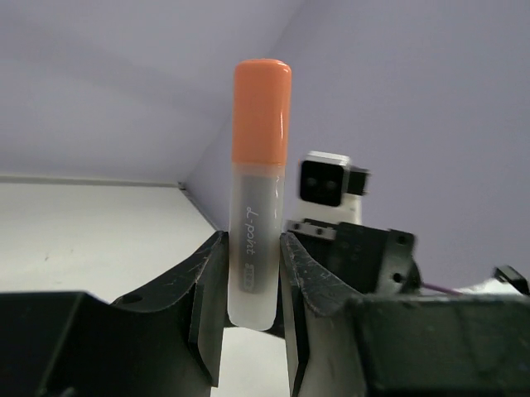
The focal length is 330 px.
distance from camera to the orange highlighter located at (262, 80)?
126 millimetres
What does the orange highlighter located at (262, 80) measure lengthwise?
117 millimetres
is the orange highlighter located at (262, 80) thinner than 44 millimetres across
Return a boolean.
True
